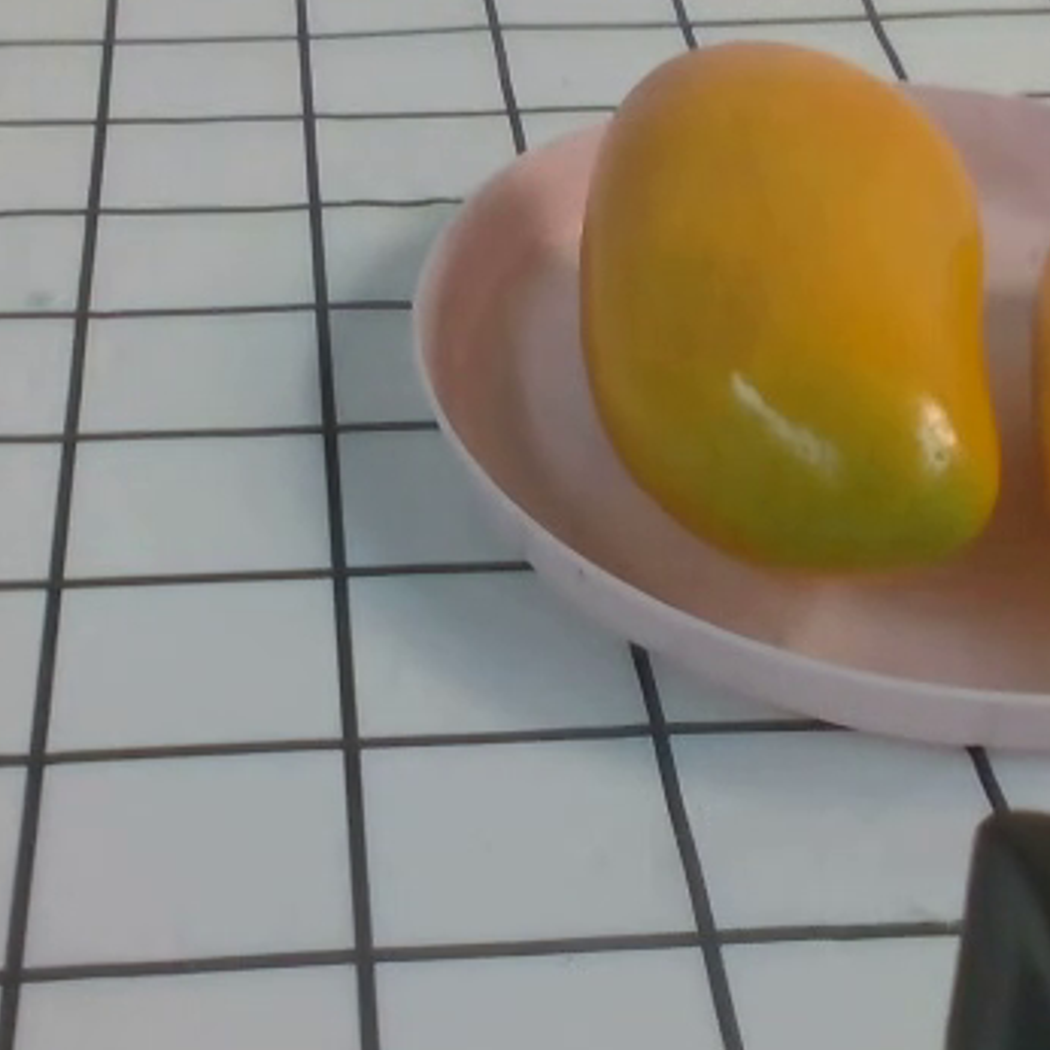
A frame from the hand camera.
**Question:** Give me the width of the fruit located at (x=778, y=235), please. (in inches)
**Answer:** roughly 2.5 inches

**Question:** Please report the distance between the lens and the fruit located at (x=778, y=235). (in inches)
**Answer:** roughly 11.4 inches

